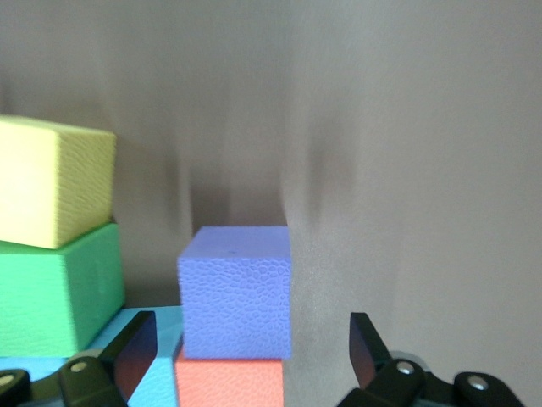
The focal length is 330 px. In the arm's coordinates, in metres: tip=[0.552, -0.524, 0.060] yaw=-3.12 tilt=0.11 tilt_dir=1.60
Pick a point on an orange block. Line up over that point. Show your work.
Orange block: pixel (229, 383)
Spot straight below the gripper: (253, 329)
Error right in the image ≈ -0.014 m
Error up in the image ≈ -0.033 m
Image right, in the arm's axes = (cos(yaw), sin(yaw)) = (cos(-3.12), sin(-3.12)) = (-1.000, -0.022)
Image up, in the arm's axes = (-sin(yaw), cos(yaw)) = (0.022, -1.000)
Move = error right * image right + error up * image up = -0.014 * (-1.000, -0.022) + (-0.033) * (0.022, -1.000) = (0.013, 0.033) m
Goal = tip + move = (0.552, -0.524) + (0.013, 0.033) = (0.565, -0.491) m
Distance to move = sqrt(0.013^2 + 0.033^2) = 0.035 m
Lined up to begin with (within 0.02 m)? 0.035 >= 0.02, so no
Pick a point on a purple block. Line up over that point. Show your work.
Purple block: pixel (235, 292)
Spot straight below the gripper: (253, 329)
Error right in the image ≈ -0.008 m
Error up in the image ≈ 0.020 m
Image right, in the arm's axes = (cos(yaw), sin(yaw)) = (cos(-3.12), sin(-3.12)) = (-1.000, -0.022)
Image up, in the arm's axes = (-sin(yaw), cos(yaw)) = (0.022, -1.000)
Move = error right * image right + error up * image up = -0.008 * (-1.000, -0.022) + 0.020 * (0.022, -1.000) = (0.008, -0.020) m
Goal = tip + move = (0.552, -0.524) + (0.008, -0.020) = (0.560, -0.544) m
Distance to move = sqrt(0.008^2 + (-0.020)^2) = 0.022 m
Lined up to begin with (within 0.02 m)? 0.022 >= 0.02, so no
